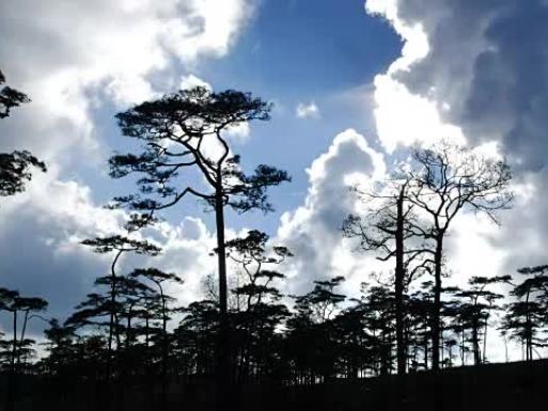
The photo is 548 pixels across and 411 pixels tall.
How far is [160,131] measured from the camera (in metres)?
21.1

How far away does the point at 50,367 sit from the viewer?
64.9 meters

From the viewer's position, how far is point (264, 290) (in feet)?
116

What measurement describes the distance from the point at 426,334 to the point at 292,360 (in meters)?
13.6

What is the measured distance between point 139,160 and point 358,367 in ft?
123

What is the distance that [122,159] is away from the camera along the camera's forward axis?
2090cm

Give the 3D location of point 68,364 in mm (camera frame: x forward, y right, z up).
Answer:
(62829, -21321, -16543)

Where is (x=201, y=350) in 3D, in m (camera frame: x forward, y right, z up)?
(54.71, -6.59, -13.17)

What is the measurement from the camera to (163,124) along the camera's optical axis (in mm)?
20875

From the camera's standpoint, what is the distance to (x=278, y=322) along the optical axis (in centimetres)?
4250

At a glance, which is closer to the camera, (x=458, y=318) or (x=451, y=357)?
(x=458, y=318)

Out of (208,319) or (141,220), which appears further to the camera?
(208,319)

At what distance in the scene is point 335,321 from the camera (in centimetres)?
4365

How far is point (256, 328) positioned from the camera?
44.4 metres

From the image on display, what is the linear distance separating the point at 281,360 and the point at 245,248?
57.7 feet

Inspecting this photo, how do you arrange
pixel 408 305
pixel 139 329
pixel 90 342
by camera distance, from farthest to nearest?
pixel 90 342 > pixel 139 329 > pixel 408 305

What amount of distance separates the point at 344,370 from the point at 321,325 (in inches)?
542

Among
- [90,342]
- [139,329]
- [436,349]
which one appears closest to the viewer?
[436,349]

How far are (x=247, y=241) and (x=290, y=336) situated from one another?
48.2ft

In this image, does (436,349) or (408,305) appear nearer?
(436,349)

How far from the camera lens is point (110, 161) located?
68.5ft

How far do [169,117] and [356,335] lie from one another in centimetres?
3020

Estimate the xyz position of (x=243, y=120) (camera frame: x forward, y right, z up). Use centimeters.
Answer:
(2112, -109, 299)
